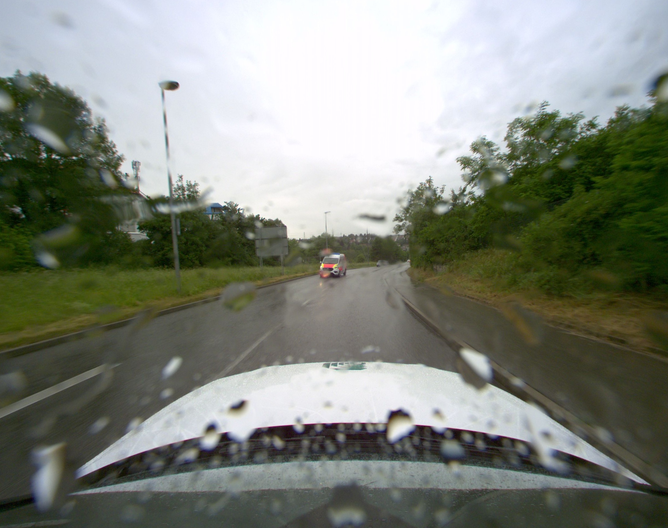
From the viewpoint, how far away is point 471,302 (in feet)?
28.2

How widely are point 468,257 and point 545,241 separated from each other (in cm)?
748

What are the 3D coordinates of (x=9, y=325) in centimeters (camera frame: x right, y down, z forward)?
(-648, 121, 550)

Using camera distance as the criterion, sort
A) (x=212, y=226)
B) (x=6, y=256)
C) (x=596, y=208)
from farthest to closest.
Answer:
(x=212, y=226)
(x=6, y=256)
(x=596, y=208)

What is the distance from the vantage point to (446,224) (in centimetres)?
1836

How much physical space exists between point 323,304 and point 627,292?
7.77m

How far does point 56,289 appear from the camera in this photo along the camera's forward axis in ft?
28.7

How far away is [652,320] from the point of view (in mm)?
4166

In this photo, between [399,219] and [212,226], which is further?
[399,219]

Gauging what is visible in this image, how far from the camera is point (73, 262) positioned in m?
21.0

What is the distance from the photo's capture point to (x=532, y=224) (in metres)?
8.23

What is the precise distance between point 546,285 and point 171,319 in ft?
32.1

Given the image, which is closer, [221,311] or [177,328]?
[177,328]

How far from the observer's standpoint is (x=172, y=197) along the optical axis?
33.5ft

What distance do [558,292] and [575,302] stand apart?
27.4 inches

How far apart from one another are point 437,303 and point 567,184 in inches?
340

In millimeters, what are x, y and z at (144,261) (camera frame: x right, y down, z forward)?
(-19411, -218, 27821)

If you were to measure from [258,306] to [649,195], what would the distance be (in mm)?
9814

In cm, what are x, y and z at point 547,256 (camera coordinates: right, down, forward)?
(616, -23, 751)

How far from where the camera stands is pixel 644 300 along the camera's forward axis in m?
4.73

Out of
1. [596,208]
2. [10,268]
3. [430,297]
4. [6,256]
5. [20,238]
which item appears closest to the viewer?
[596,208]

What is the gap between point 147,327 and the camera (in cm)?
636

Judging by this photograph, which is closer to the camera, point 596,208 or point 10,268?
point 596,208
